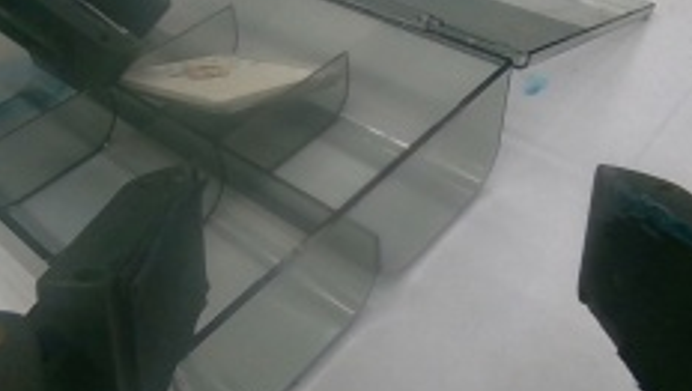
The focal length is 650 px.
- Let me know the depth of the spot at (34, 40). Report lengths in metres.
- 0.188 metres
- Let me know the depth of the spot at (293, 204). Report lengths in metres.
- 0.205 metres
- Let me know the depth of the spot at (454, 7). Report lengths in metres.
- 0.286 metres
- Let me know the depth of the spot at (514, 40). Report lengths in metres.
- 0.265 metres
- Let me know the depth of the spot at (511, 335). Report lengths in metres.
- 0.168 metres
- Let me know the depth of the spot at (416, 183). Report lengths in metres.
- 0.169 metres
